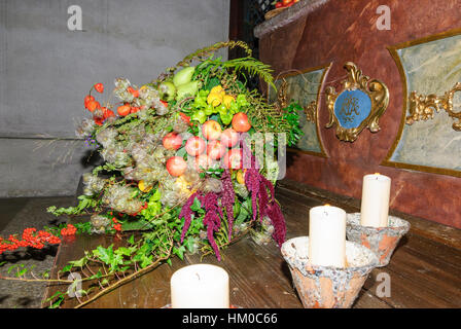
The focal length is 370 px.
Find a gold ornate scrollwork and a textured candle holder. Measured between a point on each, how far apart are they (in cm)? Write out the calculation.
Gold ornate scrollwork: pixel (369, 90), depth ≈ 139.3 cm
Textured candle holder: pixel (327, 277), depth ≈ 55.2 cm
Difference in the image plane ≈ 58.7 cm
Depth difference = 139.3 - 55.2 = 84.1 cm
Distance = √(difference in the image plane² + depth difference²) = √(58.7² + 84.1²) = 102.6 cm
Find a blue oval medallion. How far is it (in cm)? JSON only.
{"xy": [352, 108], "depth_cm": 147.0}
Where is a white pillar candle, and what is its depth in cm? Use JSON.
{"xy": [327, 236], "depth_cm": 56.7}
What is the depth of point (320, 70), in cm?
166.7
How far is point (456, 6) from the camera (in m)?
1.094
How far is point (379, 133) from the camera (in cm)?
136.4
